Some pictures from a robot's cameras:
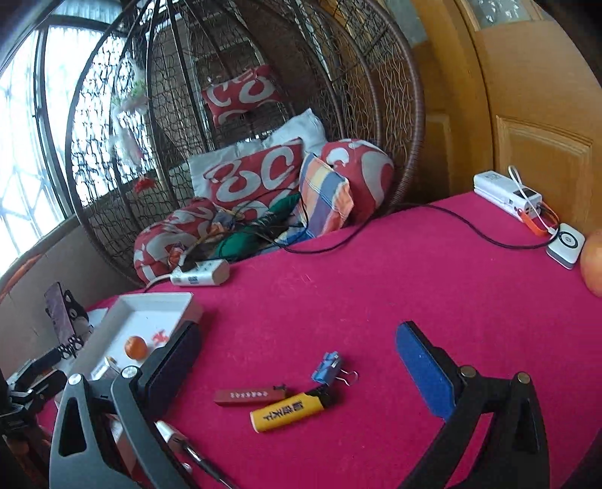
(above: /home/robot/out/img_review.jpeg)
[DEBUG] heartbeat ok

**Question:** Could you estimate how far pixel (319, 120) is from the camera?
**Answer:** Approximately 77.2 centimetres.

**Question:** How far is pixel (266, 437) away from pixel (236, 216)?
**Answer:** Looks like 69.5 centimetres.

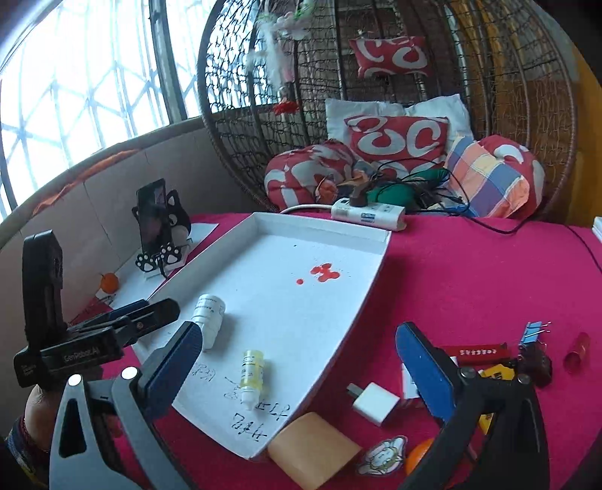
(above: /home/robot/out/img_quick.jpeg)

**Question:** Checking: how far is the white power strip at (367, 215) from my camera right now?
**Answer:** I'd estimate 37.2 centimetres.

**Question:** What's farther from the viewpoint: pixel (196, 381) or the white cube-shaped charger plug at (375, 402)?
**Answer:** Pixel (196, 381), by depth.

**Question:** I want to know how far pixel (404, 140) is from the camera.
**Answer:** I'd estimate 66.5 centimetres.

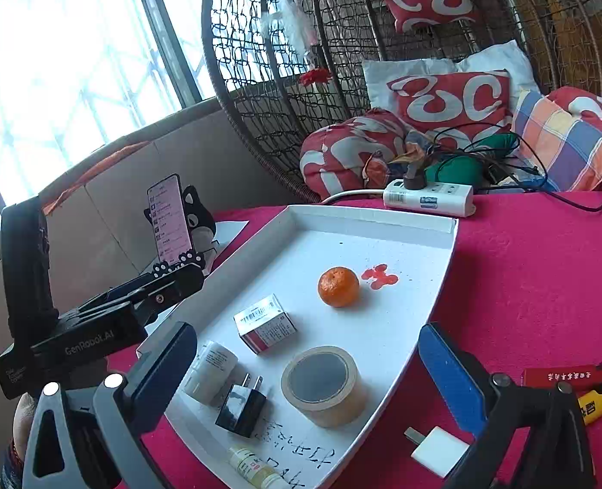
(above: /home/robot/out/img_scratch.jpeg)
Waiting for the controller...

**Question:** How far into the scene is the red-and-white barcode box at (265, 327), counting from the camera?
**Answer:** It's roughly 23.9 centimetres from the lens.

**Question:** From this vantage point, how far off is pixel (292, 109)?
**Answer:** Roughly 64.6 centimetres.

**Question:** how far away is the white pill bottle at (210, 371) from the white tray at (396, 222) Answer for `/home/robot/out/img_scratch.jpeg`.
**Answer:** About 25.7 centimetres.

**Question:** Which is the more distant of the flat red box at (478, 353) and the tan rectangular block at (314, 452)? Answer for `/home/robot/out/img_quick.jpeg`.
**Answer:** The flat red box is farther.

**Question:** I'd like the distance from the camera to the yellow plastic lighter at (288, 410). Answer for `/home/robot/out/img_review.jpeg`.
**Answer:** Depth: 17.3 centimetres.

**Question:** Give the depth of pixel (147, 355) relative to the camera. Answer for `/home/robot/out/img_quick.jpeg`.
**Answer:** I'd estimate 23.3 centimetres.

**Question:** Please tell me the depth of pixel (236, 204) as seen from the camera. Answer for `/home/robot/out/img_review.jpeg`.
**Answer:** That's 77.9 centimetres.

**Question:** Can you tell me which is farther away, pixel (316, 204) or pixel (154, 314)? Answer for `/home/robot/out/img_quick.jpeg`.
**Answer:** Pixel (316, 204) is more distant.

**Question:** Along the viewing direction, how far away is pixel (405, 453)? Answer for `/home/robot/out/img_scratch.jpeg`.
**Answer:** Its depth is about 12.8 centimetres.

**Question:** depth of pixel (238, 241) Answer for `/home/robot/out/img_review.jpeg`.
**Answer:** Looks like 53.8 centimetres.

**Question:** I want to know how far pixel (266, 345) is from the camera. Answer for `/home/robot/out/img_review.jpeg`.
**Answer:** That's 26.3 centimetres.

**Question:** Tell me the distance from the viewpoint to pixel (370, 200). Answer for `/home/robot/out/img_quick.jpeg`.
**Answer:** Pixel (370, 200) sits about 50.2 centimetres away.

